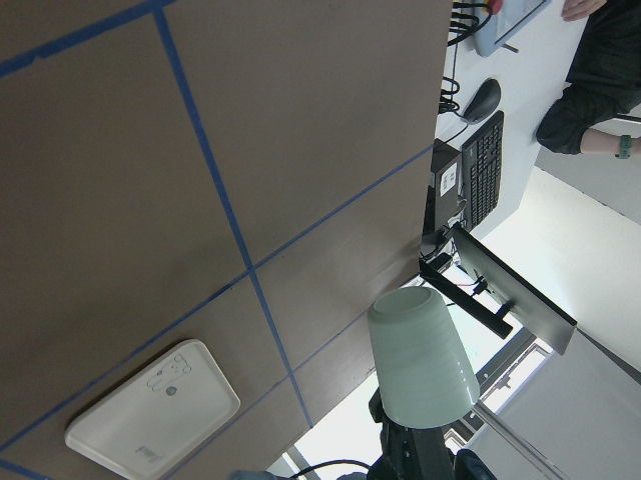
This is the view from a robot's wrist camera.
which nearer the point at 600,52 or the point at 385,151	The point at 385,151.
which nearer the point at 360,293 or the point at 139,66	The point at 139,66.
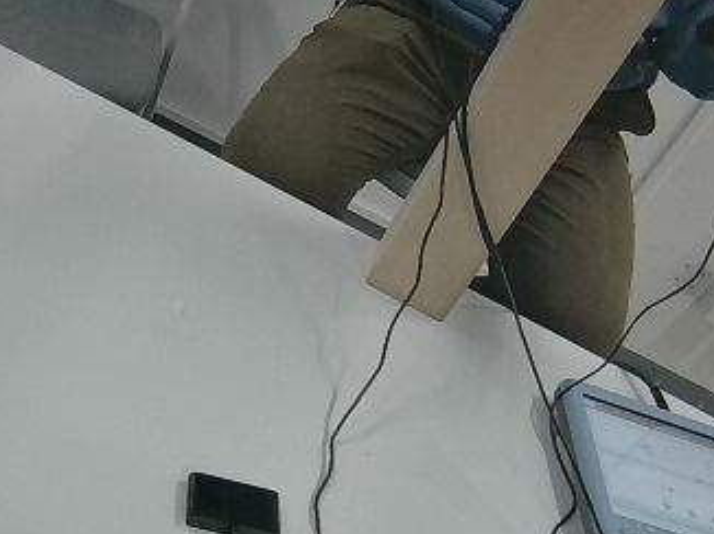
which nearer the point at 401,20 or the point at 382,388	The point at 382,388.
